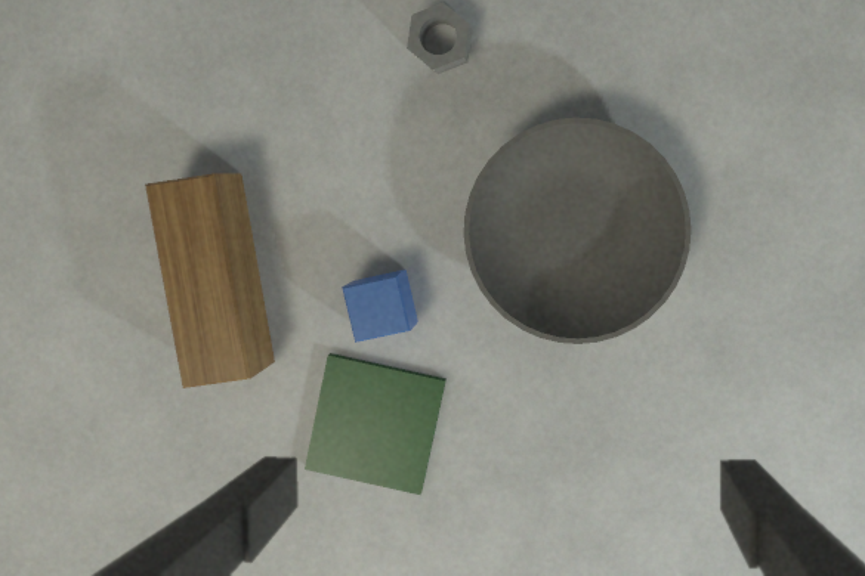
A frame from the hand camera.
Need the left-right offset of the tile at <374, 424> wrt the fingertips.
Left: 9.9 cm.
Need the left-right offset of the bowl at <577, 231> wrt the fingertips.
Right: 2.0 cm.
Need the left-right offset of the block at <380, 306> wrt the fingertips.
Left: 8.9 cm.
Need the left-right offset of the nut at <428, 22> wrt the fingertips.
Left: 6.4 cm.
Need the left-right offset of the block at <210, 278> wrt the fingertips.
Left: 17.8 cm.
